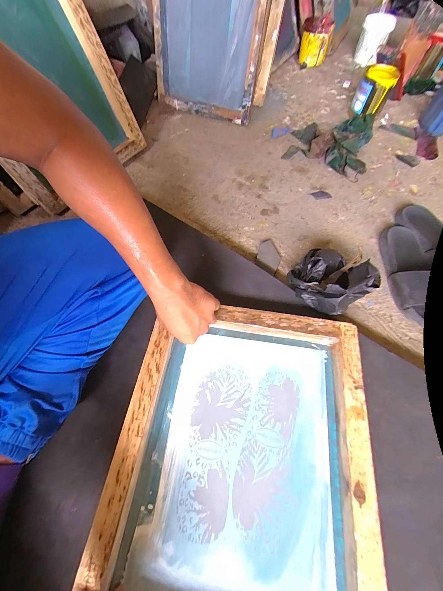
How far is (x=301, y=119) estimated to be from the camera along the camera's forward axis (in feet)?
2.863

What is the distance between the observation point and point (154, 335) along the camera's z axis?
45.3 centimetres

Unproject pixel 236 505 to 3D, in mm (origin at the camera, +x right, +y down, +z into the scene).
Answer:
(23, 310, 360)

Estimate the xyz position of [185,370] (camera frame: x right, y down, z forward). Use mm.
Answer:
(-67, 141, 457)

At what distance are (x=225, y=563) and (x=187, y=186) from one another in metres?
0.816

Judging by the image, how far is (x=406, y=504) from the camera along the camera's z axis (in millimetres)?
367

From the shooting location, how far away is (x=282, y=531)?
345 millimetres

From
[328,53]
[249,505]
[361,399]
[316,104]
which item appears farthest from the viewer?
[328,53]

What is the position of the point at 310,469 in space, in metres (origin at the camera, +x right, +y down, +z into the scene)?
(0.139, 0.271, 0.380)

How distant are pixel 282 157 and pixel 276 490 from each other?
86.3 cm

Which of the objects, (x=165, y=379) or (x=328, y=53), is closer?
(x=165, y=379)

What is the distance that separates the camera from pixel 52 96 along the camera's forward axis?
0.850 ft

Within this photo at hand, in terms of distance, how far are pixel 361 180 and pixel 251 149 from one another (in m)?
0.359

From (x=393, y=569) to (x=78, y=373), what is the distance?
547mm

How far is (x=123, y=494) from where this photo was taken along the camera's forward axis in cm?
33.8

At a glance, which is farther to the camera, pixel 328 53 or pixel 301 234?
pixel 328 53

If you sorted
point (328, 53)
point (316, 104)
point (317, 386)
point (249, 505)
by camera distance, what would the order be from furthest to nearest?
point (328, 53), point (316, 104), point (317, 386), point (249, 505)

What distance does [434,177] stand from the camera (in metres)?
0.716

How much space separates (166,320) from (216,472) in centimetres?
25.0

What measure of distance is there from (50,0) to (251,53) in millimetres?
520

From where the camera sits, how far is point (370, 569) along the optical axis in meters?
0.305

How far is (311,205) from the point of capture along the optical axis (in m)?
0.700

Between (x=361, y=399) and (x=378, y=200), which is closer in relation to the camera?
(x=361, y=399)
